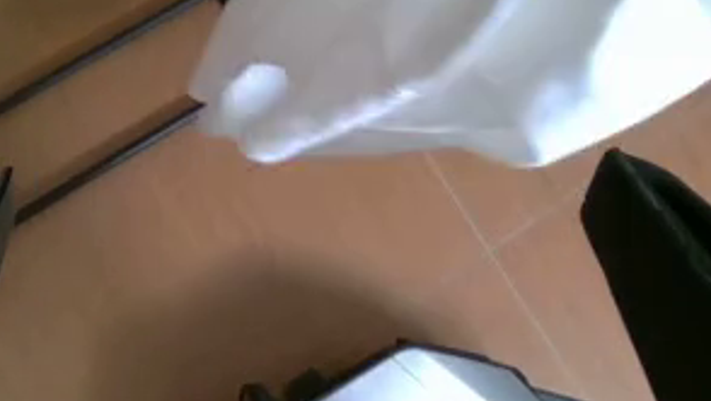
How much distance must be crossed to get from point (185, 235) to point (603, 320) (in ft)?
2.180

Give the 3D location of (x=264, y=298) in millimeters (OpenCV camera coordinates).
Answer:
(-138, 147, 1179)

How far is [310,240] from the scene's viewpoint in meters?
1.210

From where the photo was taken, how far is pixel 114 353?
111.5 centimetres

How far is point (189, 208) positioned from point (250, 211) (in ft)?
0.303

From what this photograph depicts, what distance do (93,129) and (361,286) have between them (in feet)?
1.554

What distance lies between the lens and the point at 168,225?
1.165 m

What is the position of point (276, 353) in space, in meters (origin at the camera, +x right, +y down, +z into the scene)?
(-0.119, 0.229, 1.168)

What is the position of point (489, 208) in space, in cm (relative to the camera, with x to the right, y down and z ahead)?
(20.5, 1.3, 127.9)

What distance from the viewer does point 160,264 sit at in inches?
45.38

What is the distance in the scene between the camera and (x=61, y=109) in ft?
3.772

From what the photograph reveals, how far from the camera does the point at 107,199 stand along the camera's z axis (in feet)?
3.779

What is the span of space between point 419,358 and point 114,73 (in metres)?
0.619

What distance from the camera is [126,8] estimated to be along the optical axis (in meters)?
1.201

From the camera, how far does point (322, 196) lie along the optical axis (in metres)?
1.226

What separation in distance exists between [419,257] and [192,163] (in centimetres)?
37.9

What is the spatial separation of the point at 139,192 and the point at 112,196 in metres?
0.041

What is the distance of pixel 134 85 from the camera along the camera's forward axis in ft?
3.878
